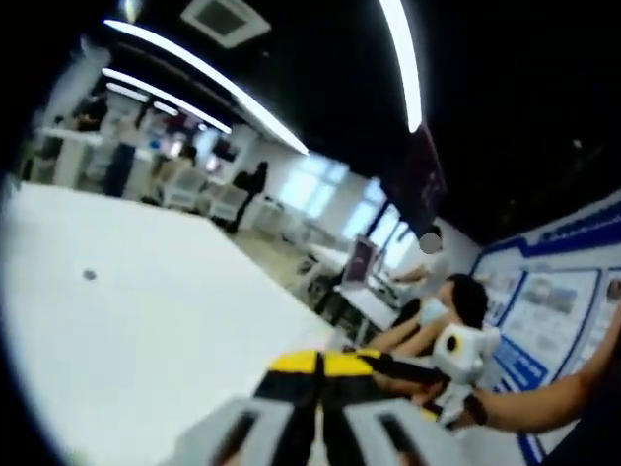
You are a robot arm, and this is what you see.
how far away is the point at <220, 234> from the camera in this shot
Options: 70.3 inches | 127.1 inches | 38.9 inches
38.9 inches
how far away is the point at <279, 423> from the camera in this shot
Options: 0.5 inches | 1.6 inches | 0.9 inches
1.6 inches
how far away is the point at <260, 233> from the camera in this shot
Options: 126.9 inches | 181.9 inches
181.9 inches
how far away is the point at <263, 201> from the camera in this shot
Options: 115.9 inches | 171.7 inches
171.7 inches
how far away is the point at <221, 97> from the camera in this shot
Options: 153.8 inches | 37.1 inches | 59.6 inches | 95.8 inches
153.8 inches
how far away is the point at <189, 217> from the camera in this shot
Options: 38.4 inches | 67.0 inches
38.4 inches
